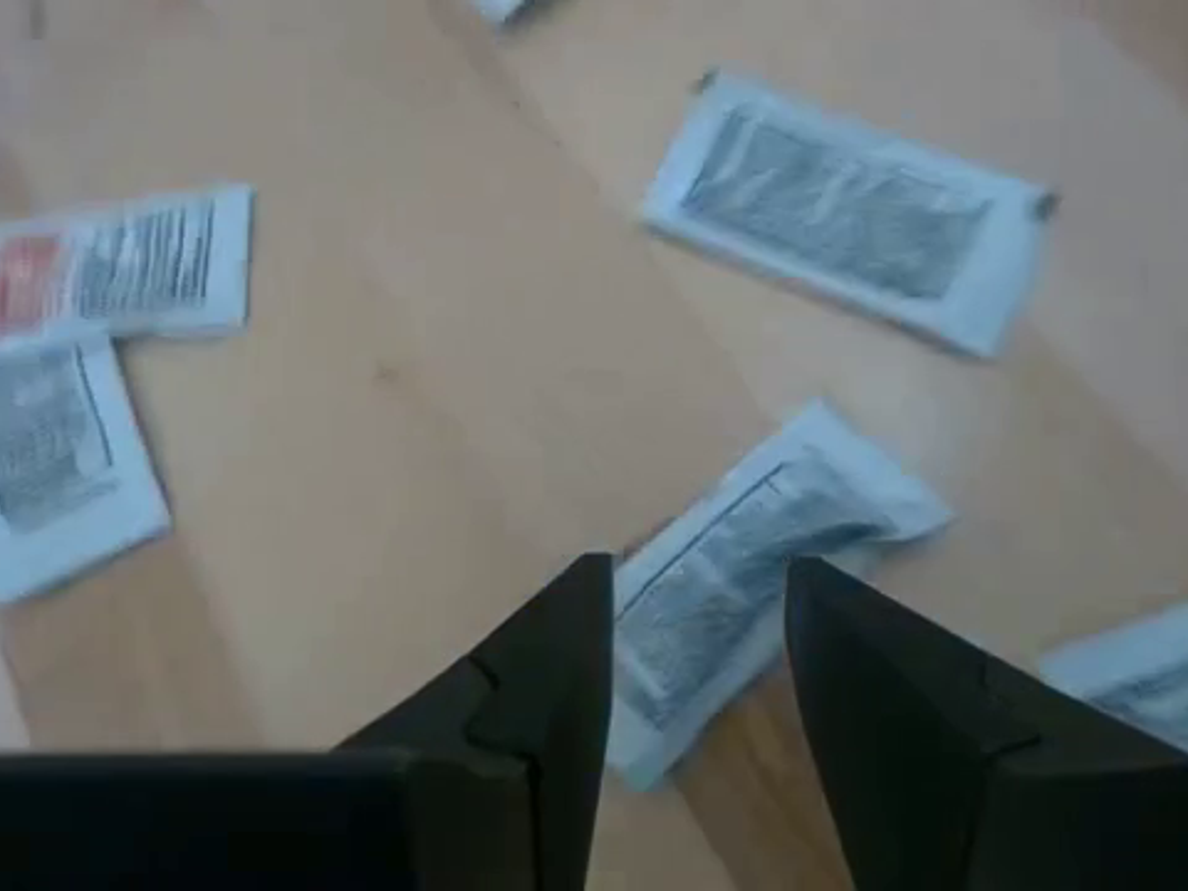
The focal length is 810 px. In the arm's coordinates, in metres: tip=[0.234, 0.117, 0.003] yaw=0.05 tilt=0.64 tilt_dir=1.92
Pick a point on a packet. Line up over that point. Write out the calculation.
Packet: at (686, 649)
Where the gripper would land: (714, 591)
Error right in the image ≈ -0.004 m
Error up in the image ≈ -0.009 m
Image right, in the arm's axes = (cos(yaw), sin(yaw)) = (cos(0.05), sin(0.05)) = (0.999, 0.050)
Image up, in the arm's axes = (-sin(yaw), cos(yaw)) = (-0.050, 0.999)
Move = error right × image right + error up × image up = -0.004 × (0.999, 0.050) + (-0.009) × (-0.050, 0.999) = (-0.004, -0.009) m
New position = tip + move = (0.234, 0.117) + (-0.004, -0.009) = (0.230, 0.108) m
Length of the move = √((-0.004)² + (-0.009)²) = 0.010 m
Lined up before moving (within 0.02 m)? 0.010 < 0.02, so yes
